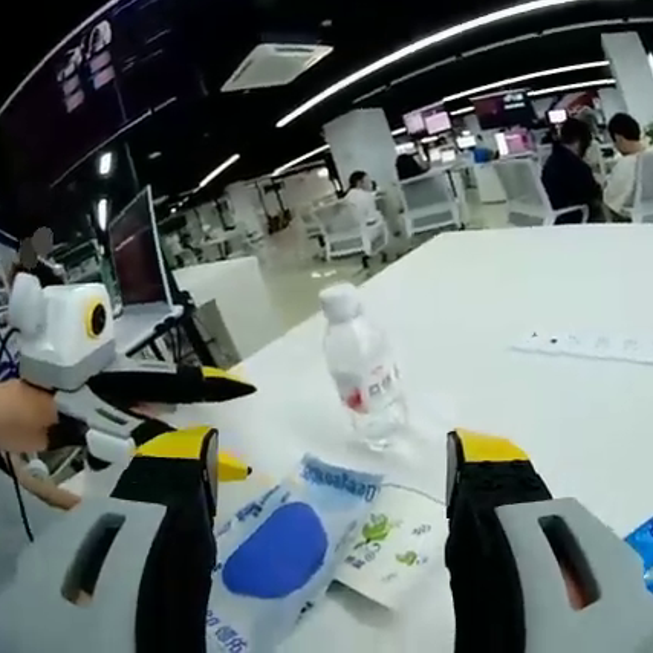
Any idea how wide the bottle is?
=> 5.4 centimeters
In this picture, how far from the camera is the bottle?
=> 26.4 centimeters
